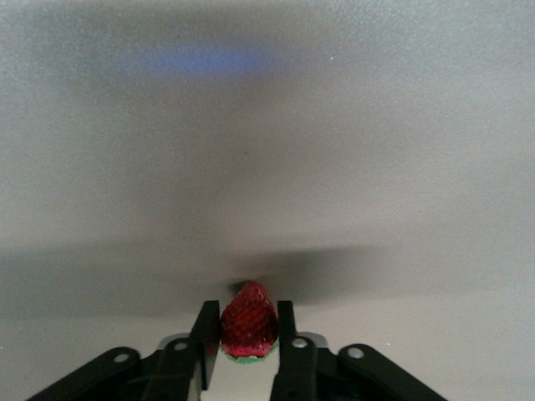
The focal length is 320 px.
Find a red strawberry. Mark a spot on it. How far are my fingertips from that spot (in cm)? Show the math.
Where the fingertips would meet: at (248, 319), depth ≈ 16.4 cm
Red strawberry: at (249, 319), depth ≈ 14.4 cm
Ahead = object depth - fingertip depth = 14.4 - 16.4 = -2.0 cm
Right of the fingertips ≈ 0.2 cm
Down from the fingertips ≈ -0.7 cm
Total distance = √(ahead² + right² + down²) = √((-2.0)² + 0.2² + (-0.7)²) = 2.1 cm
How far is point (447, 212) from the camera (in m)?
0.14
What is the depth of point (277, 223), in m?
0.14
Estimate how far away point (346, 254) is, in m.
0.15
